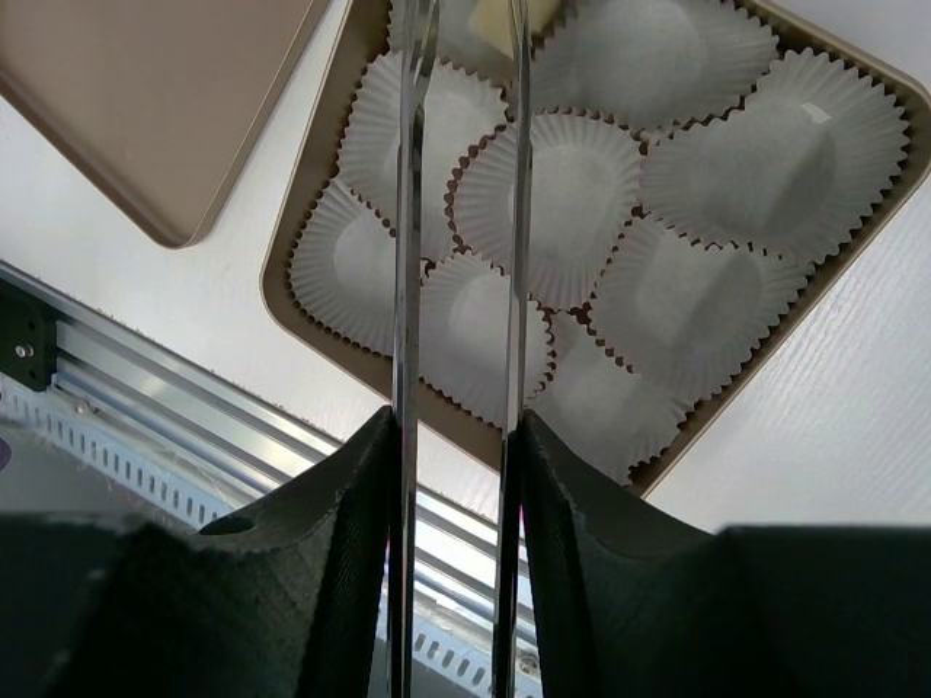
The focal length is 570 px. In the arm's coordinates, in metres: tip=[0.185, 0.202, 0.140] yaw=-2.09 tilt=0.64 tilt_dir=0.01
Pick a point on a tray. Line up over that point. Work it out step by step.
Tray: pixel (364, 39)
Where the gripper would land: (544, 321)
Gap right in the picture ≈ -0.071 m
Gap up in the picture ≈ 0.106 m
Picture right, in the arm's axes = (cos(yaw), sin(yaw)) = (cos(-2.09), sin(-2.09)) = (-0.496, -0.868)
Picture up, in the arm's axes = (-sin(yaw), cos(yaw)) = (0.868, -0.496)
Move = gap right × picture right + gap up × picture up = -0.071 × (-0.496, -0.868) + 0.106 × (0.868, -0.496) = (0.127, 0.009) m
Target = tip + move = (0.185, 0.202) + (0.127, 0.009) = (0.312, 0.211) m
Length of the move = √(0.127² + 0.009²) = 0.127 m
Lined up to begin with (within 0.02 m)? 0.127 ≥ 0.02, so no
